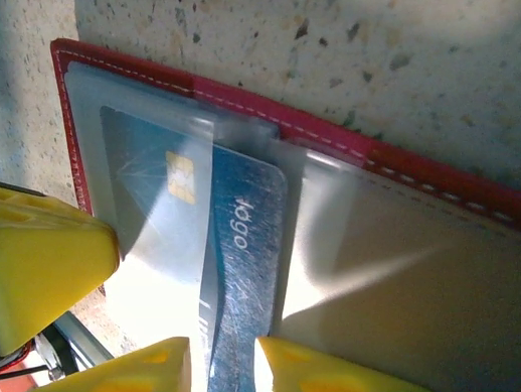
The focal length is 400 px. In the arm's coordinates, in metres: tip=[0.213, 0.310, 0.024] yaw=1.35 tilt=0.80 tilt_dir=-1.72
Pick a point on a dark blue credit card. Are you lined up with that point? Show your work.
Dark blue credit card: pixel (246, 256)
Where the gripper would land if it went straight down: (244, 339)
Gap right in the picture ≈ 0.001 m
Gap up in the picture ≈ 0.026 m
Picture right, in the arm's axes = (cos(yaw), sin(yaw)) = (cos(1.35), sin(1.35)) = (0.219, 0.976)
Picture up, in the arm's axes = (-sin(yaw), cos(yaw)) = (-0.976, 0.219)
Move = gap right × picture right + gap up × picture up = 0.001 × (0.219, 0.976) + 0.026 × (-0.976, 0.219) = (-0.025, 0.007) m
Target = tip + move = (0.213, 0.310) + (-0.025, 0.007) = (0.188, 0.317) m
Length of the move = √((-0.025)² + 0.007²) = 0.026 m
Lined up (within 0.02 m)? 0.026 ≥ 0.02, so no
